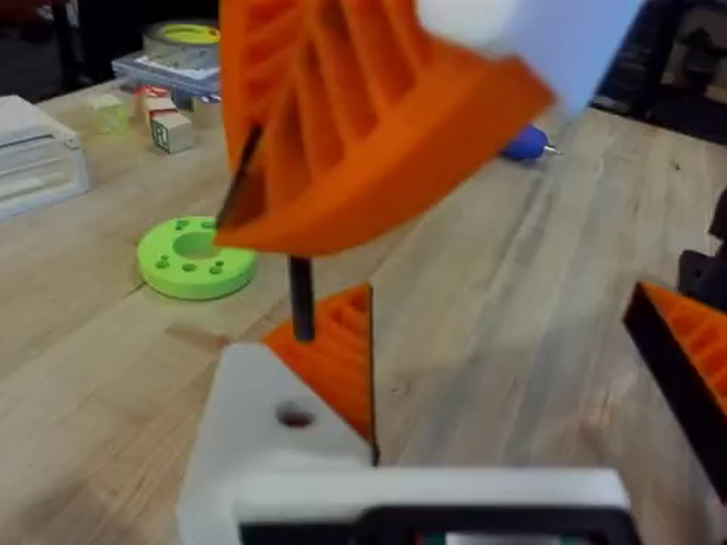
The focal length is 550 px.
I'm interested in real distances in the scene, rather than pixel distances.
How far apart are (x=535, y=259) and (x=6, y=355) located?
424 millimetres

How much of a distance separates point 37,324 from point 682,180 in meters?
0.73

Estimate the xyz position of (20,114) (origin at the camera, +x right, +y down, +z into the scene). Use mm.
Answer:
(-299, -138, 487)

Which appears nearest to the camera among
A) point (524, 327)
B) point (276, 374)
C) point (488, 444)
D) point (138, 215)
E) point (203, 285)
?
point (276, 374)

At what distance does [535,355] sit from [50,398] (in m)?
0.32

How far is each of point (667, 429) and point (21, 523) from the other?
387 mm

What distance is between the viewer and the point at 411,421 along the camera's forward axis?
34.8 centimetres

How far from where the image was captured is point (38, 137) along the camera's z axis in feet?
1.57

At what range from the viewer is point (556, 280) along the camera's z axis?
0.49 metres

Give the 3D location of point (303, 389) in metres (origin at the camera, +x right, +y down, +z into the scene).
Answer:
(-0.014, 0.027, 0.125)

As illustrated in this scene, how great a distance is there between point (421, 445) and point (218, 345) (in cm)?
15.1

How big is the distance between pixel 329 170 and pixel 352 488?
0.06 m

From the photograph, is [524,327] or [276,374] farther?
[524,327]

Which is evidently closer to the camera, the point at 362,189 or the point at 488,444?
the point at 362,189

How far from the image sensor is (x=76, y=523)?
27.2cm

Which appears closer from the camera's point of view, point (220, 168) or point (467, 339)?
point (467, 339)

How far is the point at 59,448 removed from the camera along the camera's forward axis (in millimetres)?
303

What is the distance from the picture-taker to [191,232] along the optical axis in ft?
1.45

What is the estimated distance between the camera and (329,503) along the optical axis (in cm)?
9.8

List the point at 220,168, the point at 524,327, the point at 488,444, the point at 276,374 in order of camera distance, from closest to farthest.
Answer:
the point at 276,374 < the point at 488,444 < the point at 524,327 < the point at 220,168

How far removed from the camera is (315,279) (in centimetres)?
44.8

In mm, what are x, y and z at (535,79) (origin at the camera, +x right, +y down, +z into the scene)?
(27, -30, 86)

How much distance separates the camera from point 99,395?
0.33 meters
